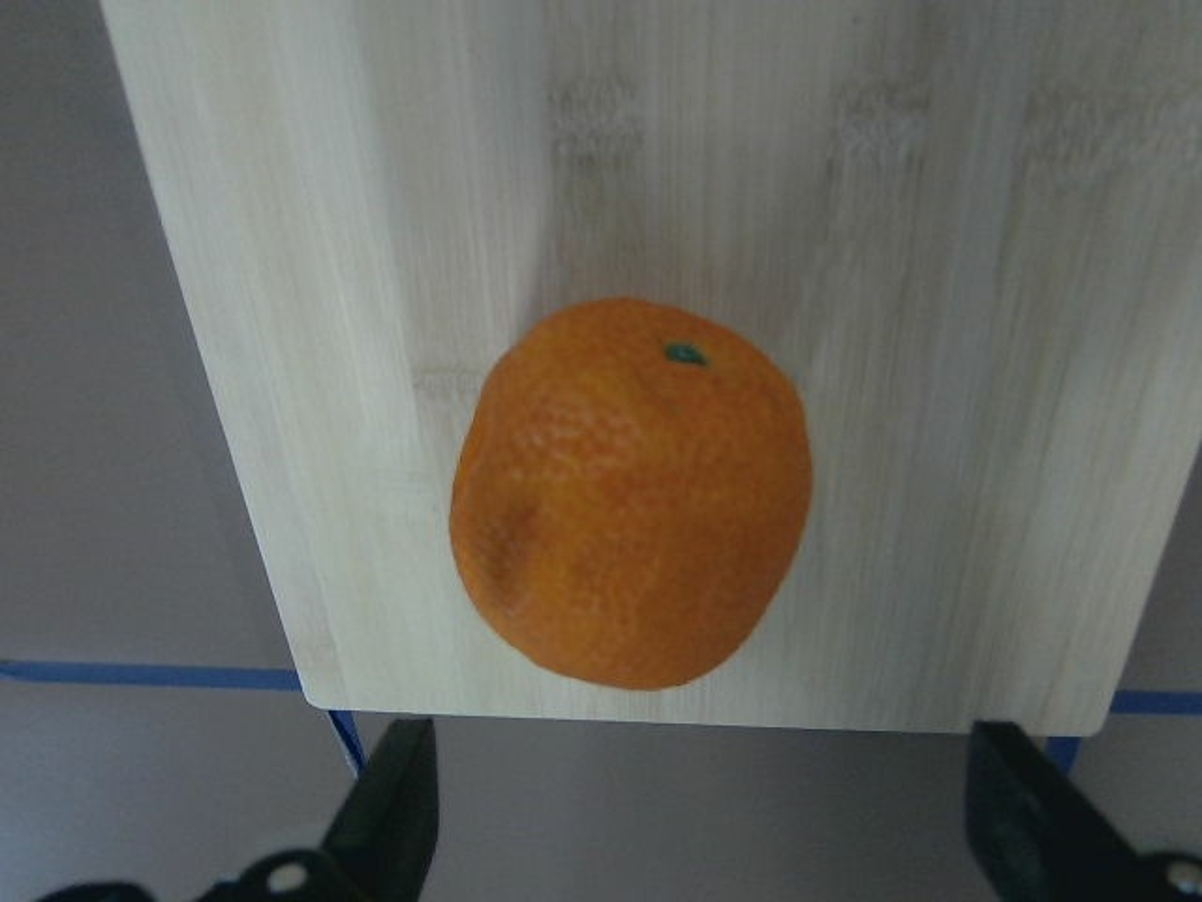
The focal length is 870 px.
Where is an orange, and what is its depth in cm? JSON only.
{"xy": [631, 489], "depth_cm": 15.9}
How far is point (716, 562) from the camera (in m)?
0.16
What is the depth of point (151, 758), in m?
0.32
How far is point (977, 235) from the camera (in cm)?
17.9
